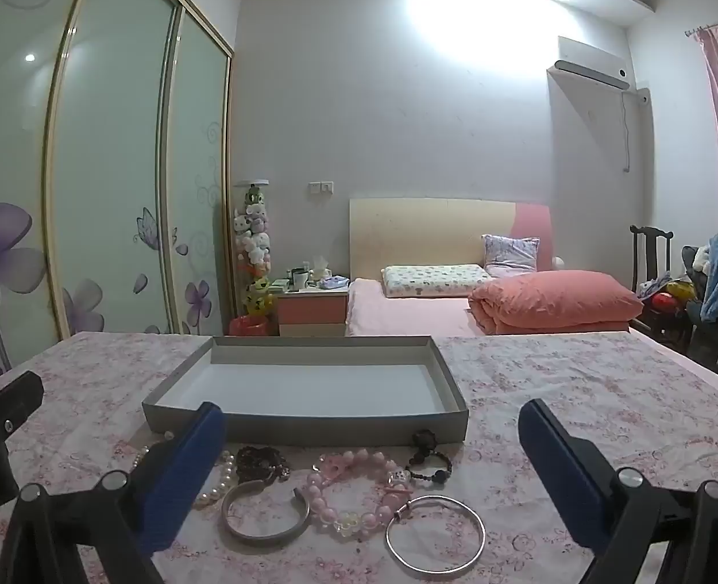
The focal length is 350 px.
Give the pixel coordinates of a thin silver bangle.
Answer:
(435, 533)

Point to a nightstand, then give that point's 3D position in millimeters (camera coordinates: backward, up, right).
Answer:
[312, 309], at (-2206, -109, -290)

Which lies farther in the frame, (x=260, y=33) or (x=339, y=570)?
(x=260, y=33)

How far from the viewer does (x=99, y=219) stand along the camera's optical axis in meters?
1.09

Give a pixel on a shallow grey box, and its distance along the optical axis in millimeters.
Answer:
(306, 427), 300 millimeters

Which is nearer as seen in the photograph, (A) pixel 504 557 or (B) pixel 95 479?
(A) pixel 504 557

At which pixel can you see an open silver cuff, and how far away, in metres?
[265, 513], 0.221 metres

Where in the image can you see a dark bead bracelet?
(261, 461)

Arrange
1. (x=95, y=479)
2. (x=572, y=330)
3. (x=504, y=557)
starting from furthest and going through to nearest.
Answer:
1. (x=572, y=330)
2. (x=95, y=479)
3. (x=504, y=557)

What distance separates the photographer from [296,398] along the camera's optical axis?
39.7 cm

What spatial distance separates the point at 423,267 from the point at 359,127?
108.6cm

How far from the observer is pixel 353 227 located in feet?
7.83

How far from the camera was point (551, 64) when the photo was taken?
2133 millimetres

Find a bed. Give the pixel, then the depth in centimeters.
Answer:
(432, 306), 186.7 centimeters

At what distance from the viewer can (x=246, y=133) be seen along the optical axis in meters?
2.31

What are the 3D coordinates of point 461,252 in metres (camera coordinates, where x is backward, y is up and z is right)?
(-2.387, 0.278, 0.712)

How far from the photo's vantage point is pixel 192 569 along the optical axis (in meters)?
0.16

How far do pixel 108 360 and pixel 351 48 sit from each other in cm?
258.0

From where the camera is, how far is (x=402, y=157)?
7.696ft

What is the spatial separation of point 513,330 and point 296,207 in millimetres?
1715

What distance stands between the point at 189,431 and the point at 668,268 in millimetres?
3098

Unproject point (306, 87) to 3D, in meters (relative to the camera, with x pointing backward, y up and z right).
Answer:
(-2.242, 1.483, -0.392)

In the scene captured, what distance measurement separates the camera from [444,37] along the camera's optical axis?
7.006ft
